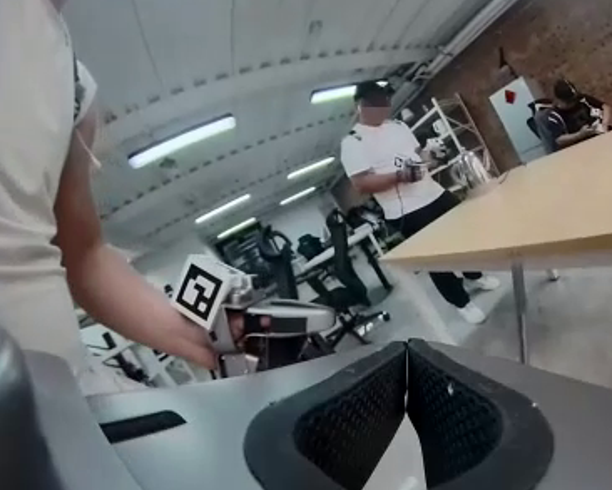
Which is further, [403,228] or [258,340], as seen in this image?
[403,228]

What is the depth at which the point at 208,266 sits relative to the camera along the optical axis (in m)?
0.307

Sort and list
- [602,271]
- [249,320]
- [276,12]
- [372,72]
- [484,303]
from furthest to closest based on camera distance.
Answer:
1. [372,72]
2. [276,12]
3. [484,303]
4. [602,271]
5. [249,320]

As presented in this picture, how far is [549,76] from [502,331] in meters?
3.223

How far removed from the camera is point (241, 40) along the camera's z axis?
223.4 centimetres

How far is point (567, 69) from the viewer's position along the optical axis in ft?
4.795

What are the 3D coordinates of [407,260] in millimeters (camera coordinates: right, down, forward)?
(308, 51, 747)

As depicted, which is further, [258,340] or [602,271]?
[602,271]

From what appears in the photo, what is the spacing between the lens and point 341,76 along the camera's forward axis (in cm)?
309.5

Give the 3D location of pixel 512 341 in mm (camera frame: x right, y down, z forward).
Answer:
(956, 517, 928)

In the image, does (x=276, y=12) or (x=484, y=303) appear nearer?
(x=484, y=303)

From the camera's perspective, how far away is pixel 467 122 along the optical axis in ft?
9.719

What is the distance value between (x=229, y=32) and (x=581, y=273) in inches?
136.11

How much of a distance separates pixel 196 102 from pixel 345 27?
6.118 ft

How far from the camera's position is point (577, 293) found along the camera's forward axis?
803 mm

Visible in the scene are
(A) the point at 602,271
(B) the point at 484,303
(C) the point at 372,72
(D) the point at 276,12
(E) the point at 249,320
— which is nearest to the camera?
(E) the point at 249,320

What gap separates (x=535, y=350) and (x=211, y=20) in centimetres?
334.2

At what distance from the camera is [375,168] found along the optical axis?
51.22 inches

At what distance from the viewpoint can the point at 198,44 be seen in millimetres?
2112

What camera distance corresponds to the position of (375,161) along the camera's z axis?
4.280ft

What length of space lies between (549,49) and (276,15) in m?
3.175

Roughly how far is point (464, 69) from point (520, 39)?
99.5 cm

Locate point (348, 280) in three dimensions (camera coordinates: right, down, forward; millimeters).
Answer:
(334, 289, 2059)
